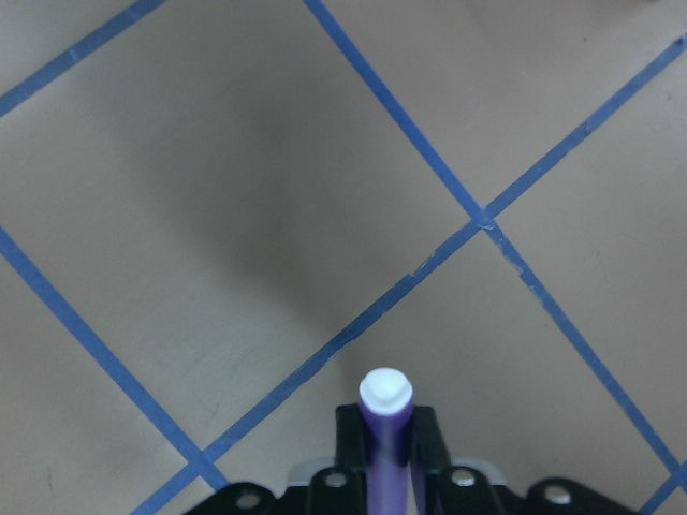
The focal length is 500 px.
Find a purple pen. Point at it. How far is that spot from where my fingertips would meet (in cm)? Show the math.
Where the fingertips would meet: at (385, 437), depth ~ 16.0 cm
Purple pen: at (384, 402), depth ~ 14.6 cm
Ahead = object depth - fingertip depth = 14.6 - 16.0 = -1.4 cm
Right of the fingertips ~ -0.1 cm
Down from the fingertips ~ -1.5 cm
Straight-line distance = sqrt(ahead**2 + right**2 + down**2) = sqrt((-1.4)**2 + (-0.1)**2 + (-1.5)**2) = 2.1 cm
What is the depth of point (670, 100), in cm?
36.7
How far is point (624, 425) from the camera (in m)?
0.35
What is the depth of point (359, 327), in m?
0.33
